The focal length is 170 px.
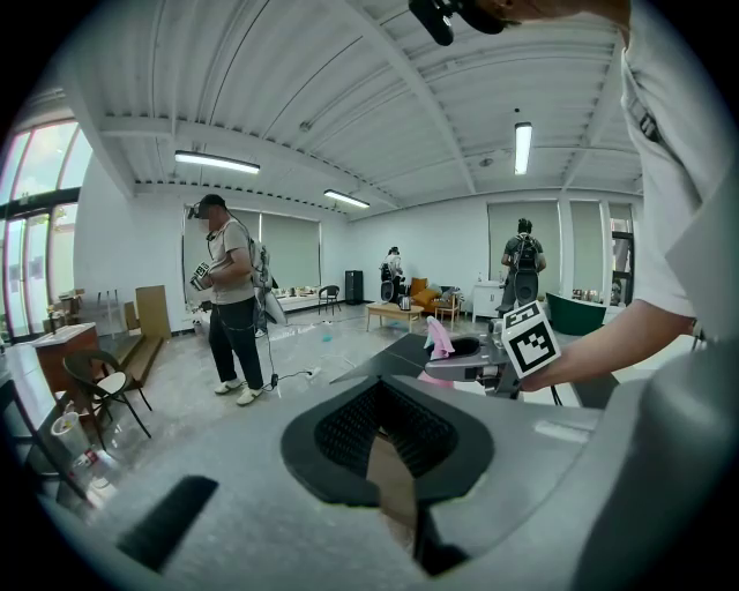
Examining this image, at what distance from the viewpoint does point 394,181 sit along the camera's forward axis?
10.997 feet

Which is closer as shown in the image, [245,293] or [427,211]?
[245,293]

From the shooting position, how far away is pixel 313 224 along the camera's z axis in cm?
487.8

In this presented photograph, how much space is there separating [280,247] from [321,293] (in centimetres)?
169.3

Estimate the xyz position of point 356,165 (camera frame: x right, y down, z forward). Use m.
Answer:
(-0.328, -2.293, 2.697)

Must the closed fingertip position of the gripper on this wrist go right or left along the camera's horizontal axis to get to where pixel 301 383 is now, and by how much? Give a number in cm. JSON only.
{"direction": "left", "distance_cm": 74.8}

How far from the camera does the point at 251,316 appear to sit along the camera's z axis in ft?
3.54

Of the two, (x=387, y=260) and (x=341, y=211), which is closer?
(x=387, y=260)

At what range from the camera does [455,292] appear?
3.52m

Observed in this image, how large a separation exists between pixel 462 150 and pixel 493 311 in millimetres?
3022

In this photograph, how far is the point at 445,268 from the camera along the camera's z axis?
410.2 centimetres

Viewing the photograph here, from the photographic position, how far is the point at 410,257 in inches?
179.35

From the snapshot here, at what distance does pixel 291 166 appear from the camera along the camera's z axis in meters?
2.55

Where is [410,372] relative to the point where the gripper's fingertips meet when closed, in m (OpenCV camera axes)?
(0.113, 0.211, 0.440)

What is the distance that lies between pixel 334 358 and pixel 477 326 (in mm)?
2714

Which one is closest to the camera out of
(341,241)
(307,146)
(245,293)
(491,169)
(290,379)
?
(245,293)

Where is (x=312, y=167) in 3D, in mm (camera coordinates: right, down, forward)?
(-1003, -2032, 2366)

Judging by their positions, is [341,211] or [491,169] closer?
[491,169]

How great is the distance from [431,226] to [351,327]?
10.222 feet

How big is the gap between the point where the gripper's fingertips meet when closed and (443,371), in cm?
17.2

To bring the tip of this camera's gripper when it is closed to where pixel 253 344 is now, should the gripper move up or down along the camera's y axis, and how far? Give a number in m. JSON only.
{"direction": "down", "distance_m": 0.333}

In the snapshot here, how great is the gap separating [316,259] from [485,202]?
4777 millimetres

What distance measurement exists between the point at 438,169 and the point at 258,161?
10.518ft

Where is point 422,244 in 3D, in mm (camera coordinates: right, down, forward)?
(1227, -1285, 4334)

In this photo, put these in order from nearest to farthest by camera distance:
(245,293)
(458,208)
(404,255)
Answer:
(245,293)
(458,208)
(404,255)

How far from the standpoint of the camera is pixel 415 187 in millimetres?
3616

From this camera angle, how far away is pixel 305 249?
4.80 metres
